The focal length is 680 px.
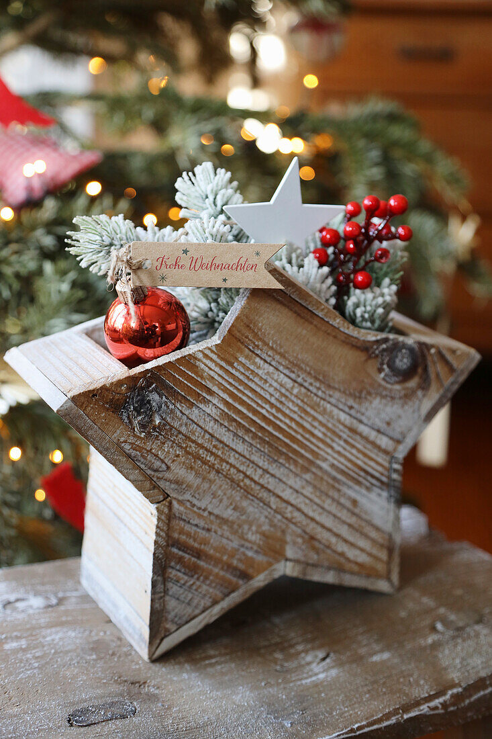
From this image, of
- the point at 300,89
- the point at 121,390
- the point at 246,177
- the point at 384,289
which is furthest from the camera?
the point at 300,89

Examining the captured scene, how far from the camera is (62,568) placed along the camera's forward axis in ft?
2.04

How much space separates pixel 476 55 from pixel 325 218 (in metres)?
1.68

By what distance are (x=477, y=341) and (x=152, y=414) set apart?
1835mm

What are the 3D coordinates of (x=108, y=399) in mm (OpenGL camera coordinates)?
(-89, -19, -438)

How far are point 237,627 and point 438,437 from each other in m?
0.58

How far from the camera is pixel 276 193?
1.67ft

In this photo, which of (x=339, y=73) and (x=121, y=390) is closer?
(x=121, y=390)

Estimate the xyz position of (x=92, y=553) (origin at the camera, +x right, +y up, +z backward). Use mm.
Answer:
(-131, -158, -581)

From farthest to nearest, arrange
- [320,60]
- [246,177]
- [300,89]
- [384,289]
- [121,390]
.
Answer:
1. [300,89]
2. [320,60]
3. [246,177]
4. [384,289]
5. [121,390]

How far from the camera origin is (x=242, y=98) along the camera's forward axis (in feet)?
7.23

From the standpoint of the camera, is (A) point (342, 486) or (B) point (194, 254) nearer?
(B) point (194, 254)

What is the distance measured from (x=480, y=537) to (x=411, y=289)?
2.00ft

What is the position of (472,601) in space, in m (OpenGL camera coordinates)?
(0.20, -0.20, -0.60)

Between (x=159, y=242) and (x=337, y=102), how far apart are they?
1673 mm

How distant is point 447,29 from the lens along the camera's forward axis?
1887 millimetres

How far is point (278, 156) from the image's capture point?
884 millimetres

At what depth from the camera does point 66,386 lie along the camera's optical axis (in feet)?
1.44

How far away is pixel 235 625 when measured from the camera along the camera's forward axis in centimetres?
56

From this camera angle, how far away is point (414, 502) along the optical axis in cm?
111

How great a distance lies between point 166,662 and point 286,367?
9.3 inches

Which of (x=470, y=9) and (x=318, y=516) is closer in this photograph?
(x=318, y=516)

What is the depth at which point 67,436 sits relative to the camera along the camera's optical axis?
73 centimetres
